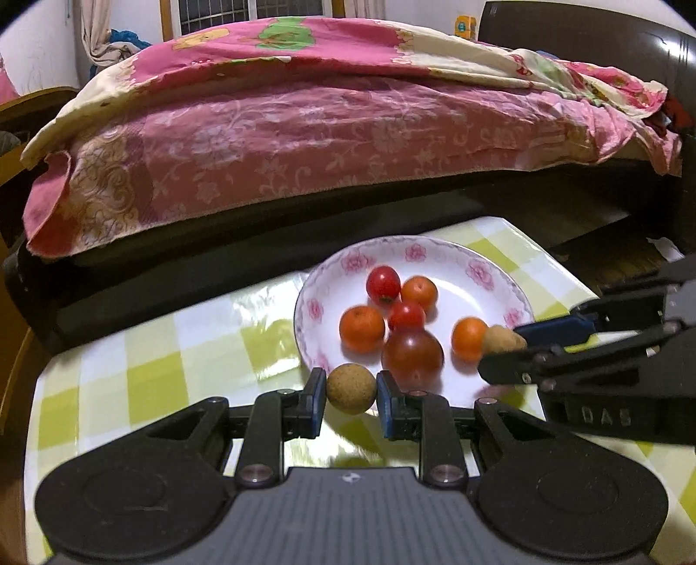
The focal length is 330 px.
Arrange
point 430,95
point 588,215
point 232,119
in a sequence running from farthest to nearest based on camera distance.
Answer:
point 588,215
point 430,95
point 232,119

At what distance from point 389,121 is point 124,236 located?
0.880 feet

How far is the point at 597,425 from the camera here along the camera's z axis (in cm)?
7.9

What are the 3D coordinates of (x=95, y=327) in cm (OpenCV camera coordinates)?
(-25.1, 2.6, 24.4)

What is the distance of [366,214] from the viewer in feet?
1.022

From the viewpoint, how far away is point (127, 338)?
25.0 centimetres

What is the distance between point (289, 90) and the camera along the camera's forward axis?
25.1cm

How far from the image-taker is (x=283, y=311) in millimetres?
277

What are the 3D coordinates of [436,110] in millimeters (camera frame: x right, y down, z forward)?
(91, -202, 291)

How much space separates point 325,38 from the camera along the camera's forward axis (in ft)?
0.966

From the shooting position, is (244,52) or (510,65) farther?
(510,65)

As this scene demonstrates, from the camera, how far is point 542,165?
0.377 meters

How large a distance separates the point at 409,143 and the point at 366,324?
0.652ft

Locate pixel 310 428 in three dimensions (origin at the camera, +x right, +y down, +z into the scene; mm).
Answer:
(-13, 43, 103)

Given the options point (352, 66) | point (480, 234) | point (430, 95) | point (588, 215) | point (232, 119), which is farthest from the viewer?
point (588, 215)

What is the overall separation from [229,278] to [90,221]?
0.487 ft

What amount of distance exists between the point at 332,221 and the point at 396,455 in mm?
213

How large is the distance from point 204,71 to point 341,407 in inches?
11.60

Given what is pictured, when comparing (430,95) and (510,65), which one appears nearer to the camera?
(430,95)

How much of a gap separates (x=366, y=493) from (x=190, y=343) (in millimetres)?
241

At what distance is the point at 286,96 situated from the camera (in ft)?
0.818

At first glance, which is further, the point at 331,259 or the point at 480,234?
the point at 480,234

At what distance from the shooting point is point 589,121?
38.9 cm
